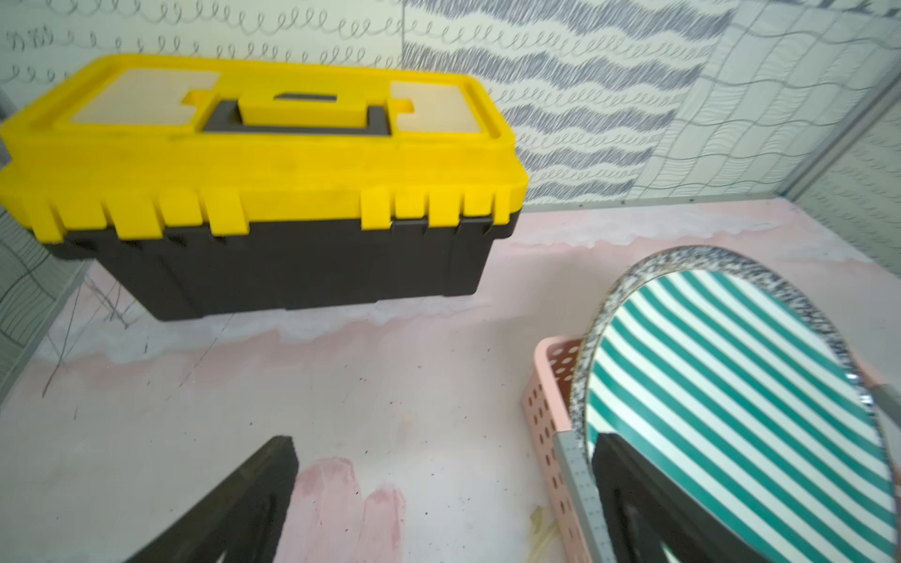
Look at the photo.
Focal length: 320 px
To center the gripper on the striped plate @ <721, 390>, go left or right?
Right.
how far in front of the tool tip is the striped plate @ <721, 390>, along the approach
[m]
0.123m.
